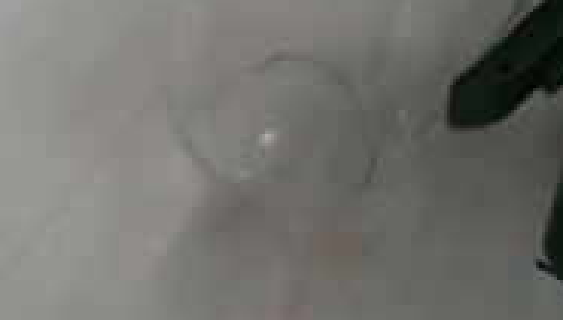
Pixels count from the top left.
Question: quick q: the spot at column 50, row 315 farther from cam than the spot at column 165, row 132?
Answer: No.

Question: the depth at the spot at column 101, row 117? A rough figure will do.
Answer: About 0.27 metres.

Question: Which has the lower depth value, the spot at column 117, row 13 or the spot at column 433, row 281?
Answer: The spot at column 433, row 281.

Question: From this vantage point, how far off is the spot at column 171, row 102? A rough figure will do.
Answer: About 0.28 metres.

Question: Would the spot at column 62, row 53 be more than 0.36 metres from the camera in this shot?
Answer: No.

Question: What's the spatial distance between the spot at column 171, row 102 and the spot at column 101, row 117? A rough figure will do.
Answer: About 0.03 metres.

Question: If you measured straight from the spot at column 50, row 315 to the spot at column 117, row 13 with a ruler, what would you get? A rough figure will do.
Answer: About 0.16 metres.

